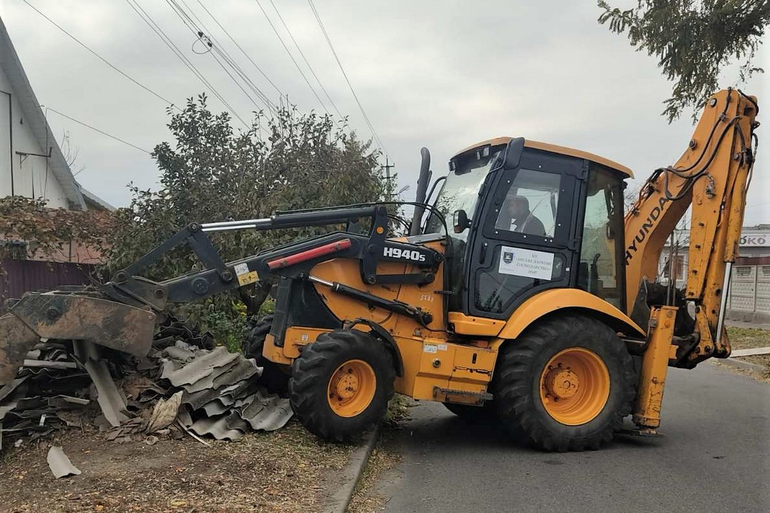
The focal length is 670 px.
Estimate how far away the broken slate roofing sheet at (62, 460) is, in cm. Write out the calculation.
Edge pixels: (52, 445), (76, 475)
Actual size ≈ 26.6 cm
Apparent size = √((76 − 52)² + (475 − 445)²) = 38 px
Distance = focal length × actual size ÷ apparent size = 670 × 26.6 ÷ 38 = 469.0 cm
